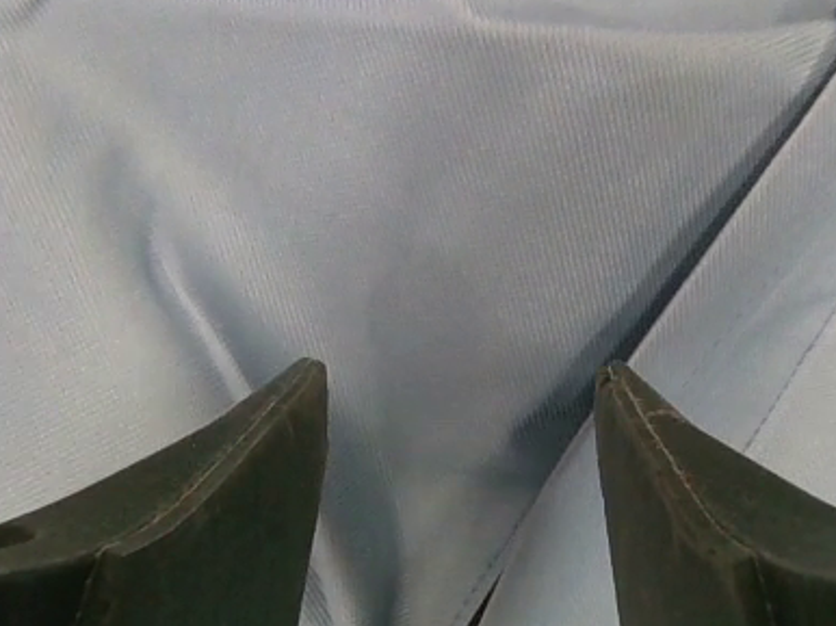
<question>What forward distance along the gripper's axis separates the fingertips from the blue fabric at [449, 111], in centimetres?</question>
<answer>4.9 cm</answer>
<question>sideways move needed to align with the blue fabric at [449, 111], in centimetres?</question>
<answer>0.3 cm left</answer>
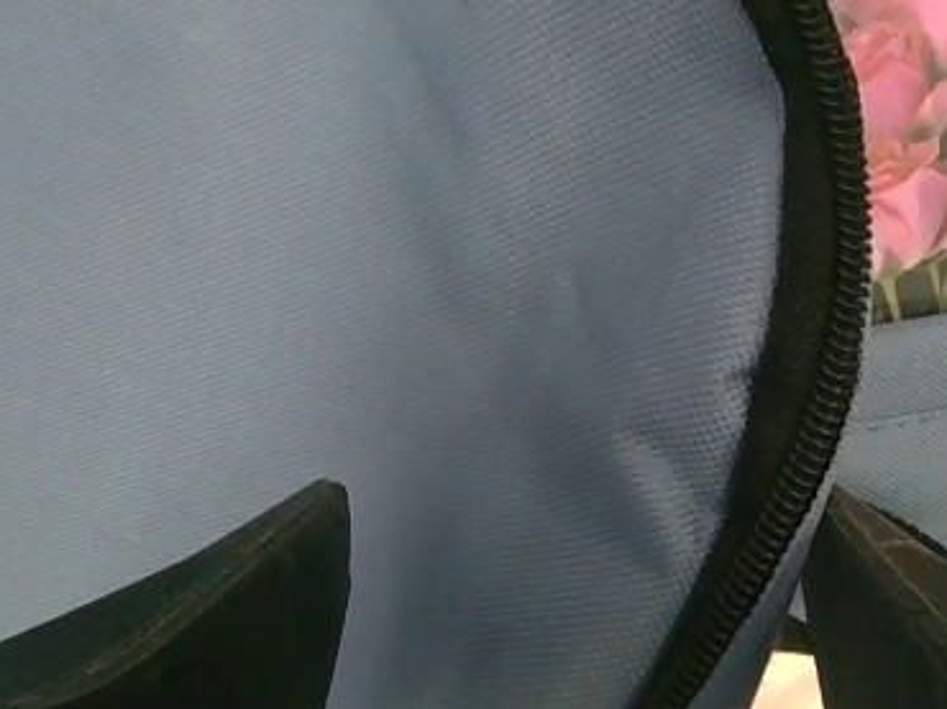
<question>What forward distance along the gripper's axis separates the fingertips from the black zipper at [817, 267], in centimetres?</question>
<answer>1.1 cm</answer>
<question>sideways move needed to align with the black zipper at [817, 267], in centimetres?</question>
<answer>3.2 cm right</answer>
